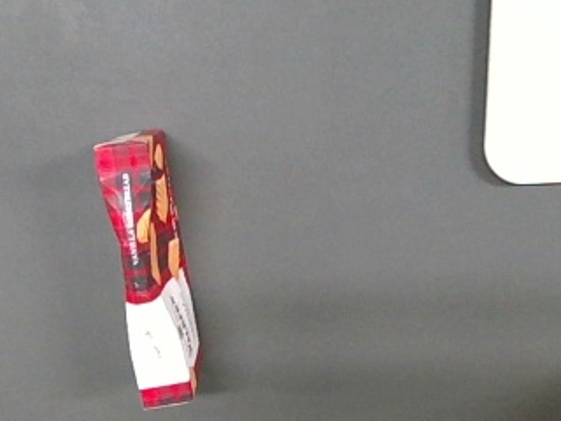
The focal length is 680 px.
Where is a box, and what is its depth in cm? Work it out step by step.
Position in the image: (149, 271)
Edge pixels: (127, 136), (173, 404)
Size in the image = √((173 - 127)² + (404 - 136)²) = 272 px
Actual size ≈ 21.7 cm
Distance from the camera = focal length × actual size / size in the image = 680 × 21.7 / 272 = 54.2 cm
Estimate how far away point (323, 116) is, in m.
0.586
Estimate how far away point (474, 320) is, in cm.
62.4
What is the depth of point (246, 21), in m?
0.570
